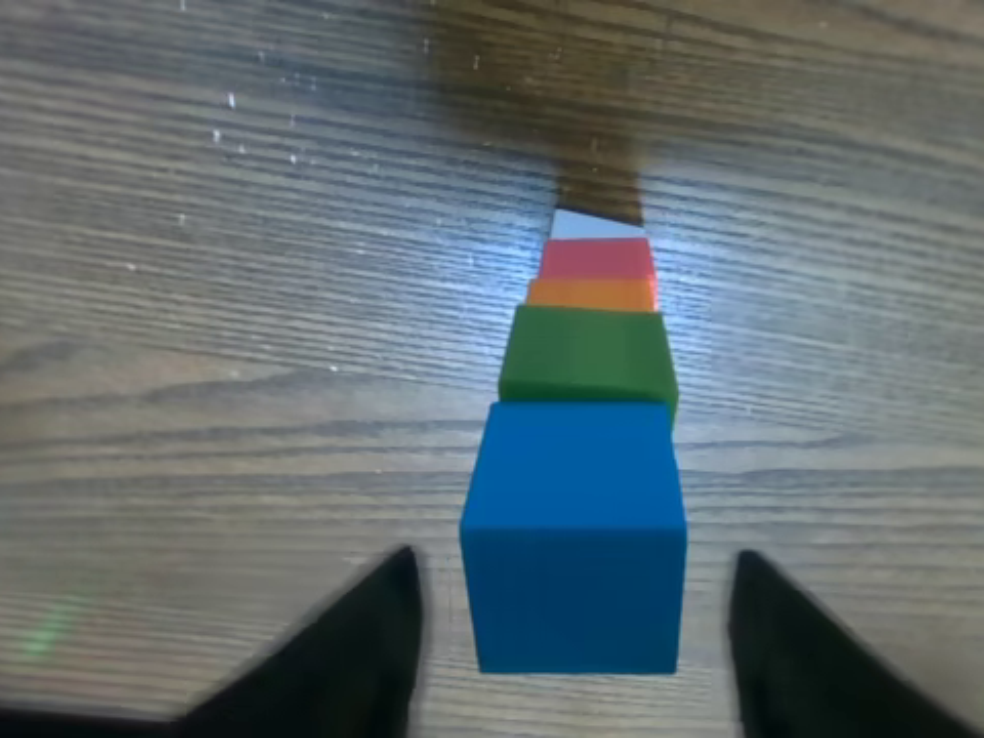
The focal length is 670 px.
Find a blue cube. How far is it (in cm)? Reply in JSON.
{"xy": [572, 515], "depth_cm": 7.8}
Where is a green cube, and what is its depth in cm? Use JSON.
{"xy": [587, 355], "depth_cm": 10.6}
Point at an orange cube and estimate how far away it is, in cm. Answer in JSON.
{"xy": [624, 296], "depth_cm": 12.5}
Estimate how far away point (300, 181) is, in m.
0.185
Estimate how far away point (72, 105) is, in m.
0.176
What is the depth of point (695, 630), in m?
0.271
